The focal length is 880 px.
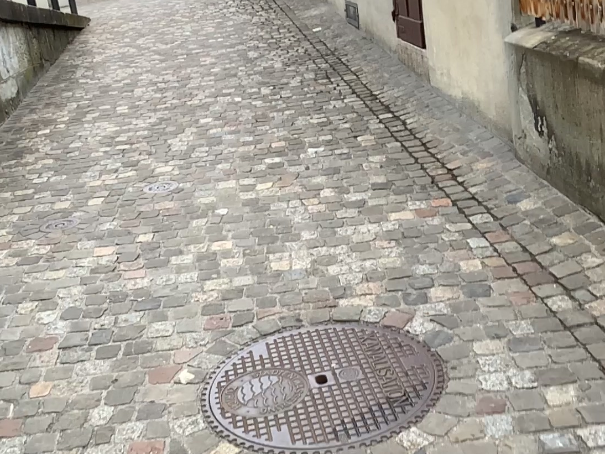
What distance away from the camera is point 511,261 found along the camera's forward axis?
338 centimetres

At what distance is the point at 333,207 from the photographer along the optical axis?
4.16m

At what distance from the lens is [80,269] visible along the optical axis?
376cm

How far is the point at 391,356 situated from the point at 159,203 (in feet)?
6.57

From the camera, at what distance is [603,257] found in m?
3.24

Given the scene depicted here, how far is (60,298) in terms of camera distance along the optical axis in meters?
3.50

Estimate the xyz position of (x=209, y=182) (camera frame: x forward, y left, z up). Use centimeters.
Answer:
(469, 50, 24)

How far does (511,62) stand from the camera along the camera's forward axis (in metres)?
4.10

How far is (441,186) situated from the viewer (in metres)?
4.22

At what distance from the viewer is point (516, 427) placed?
240 cm

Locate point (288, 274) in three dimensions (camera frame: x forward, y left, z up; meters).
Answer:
(3.51, 0.06, -0.18)

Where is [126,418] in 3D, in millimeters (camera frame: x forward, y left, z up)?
(2640, 520, -566)

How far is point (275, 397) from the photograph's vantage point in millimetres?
2663
